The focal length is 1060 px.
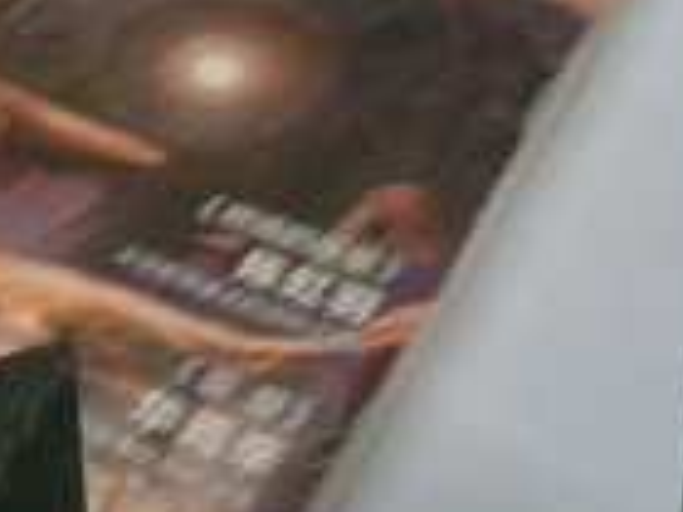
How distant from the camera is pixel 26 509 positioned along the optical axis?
3.02 inches

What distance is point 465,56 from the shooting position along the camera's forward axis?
0.223 m

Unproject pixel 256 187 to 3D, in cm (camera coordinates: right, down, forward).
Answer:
(-1.6, -1.2, 20.0)

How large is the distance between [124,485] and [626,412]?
0.088 metres

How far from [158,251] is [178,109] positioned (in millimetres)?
37

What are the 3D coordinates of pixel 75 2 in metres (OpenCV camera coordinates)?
(-0.057, -0.054, 0.232)

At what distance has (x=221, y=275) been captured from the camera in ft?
0.610

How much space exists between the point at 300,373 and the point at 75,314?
4.0 centimetres

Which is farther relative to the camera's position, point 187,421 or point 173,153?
point 173,153

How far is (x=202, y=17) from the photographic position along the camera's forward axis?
0.759ft

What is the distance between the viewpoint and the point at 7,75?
216mm

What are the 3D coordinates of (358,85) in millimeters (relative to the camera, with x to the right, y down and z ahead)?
(3, -34, 218)

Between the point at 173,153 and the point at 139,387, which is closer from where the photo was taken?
the point at 139,387

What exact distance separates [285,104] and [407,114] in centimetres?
2.4

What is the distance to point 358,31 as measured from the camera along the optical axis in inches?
9.03

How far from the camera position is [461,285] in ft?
0.657

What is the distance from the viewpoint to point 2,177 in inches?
7.78

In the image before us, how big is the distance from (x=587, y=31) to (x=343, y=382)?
0.327ft

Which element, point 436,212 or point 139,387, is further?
point 436,212

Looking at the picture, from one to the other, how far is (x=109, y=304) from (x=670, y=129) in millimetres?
126

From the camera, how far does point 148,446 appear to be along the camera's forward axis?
163mm
